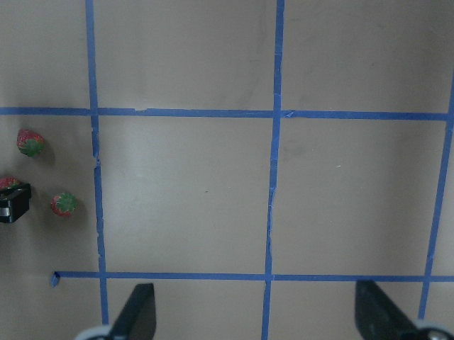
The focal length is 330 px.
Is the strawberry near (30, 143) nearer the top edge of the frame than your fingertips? yes
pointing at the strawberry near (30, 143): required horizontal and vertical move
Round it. left: 27 cm / up: 7 cm
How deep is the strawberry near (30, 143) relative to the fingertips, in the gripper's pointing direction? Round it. 27 cm
